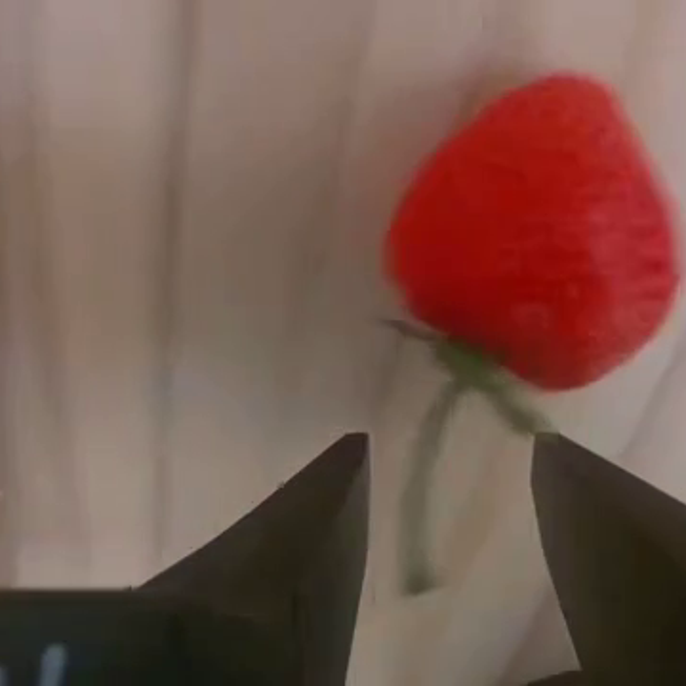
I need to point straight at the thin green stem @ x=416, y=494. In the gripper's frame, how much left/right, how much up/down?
0.7 cm to the left, 2.1 cm down.

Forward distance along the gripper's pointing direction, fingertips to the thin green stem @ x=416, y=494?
Roughly 1.8 cm.

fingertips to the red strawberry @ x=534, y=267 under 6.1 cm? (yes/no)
Yes.

